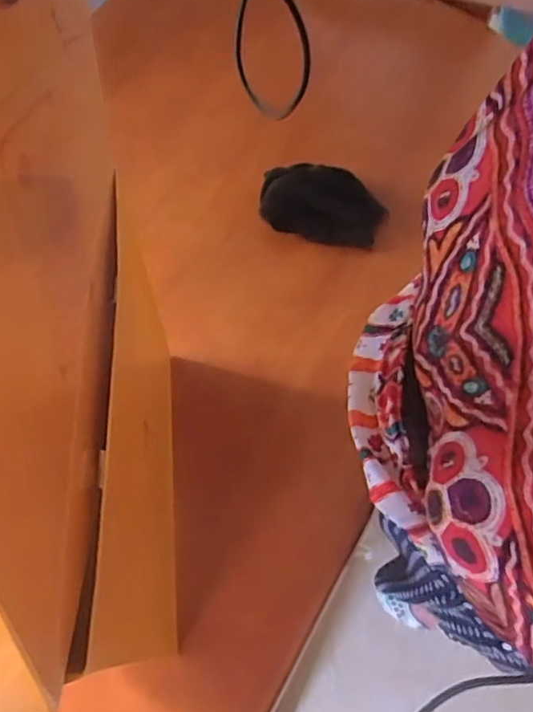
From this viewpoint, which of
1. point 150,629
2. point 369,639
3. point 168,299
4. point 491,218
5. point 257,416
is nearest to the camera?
point 491,218

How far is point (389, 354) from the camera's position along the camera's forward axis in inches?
17.06

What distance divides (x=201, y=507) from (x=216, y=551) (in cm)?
4.8

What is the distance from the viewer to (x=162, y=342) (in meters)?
0.692

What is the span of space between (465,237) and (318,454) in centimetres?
37.0

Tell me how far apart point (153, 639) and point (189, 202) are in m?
0.505

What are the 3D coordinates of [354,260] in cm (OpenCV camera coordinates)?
(10.8, -11.8, 71.0)

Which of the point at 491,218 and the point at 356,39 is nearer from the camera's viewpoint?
the point at 491,218

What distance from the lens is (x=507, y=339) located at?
0.293 m

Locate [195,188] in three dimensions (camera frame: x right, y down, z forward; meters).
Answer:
(-0.095, -0.225, 0.764)

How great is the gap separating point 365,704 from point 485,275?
114.1 centimetres

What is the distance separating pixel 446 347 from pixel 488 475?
0.090 metres

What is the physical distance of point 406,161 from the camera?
756 millimetres

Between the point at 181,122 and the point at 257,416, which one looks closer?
the point at 257,416

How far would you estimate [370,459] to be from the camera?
424 mm

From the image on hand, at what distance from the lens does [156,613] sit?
23.41 inches

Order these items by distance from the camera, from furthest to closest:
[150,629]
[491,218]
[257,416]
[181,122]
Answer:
1. [181,122]
2. [257,416]
3. [150,629]
4. [491,218]

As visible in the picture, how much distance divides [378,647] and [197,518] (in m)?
0.824

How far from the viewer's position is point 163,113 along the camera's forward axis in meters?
0.804

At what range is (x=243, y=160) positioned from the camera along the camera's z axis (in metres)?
0.771

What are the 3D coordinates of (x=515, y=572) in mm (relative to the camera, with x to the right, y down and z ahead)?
(100, 86, 242)

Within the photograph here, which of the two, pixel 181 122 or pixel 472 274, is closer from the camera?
pixel 472 274

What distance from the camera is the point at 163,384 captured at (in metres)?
0.682
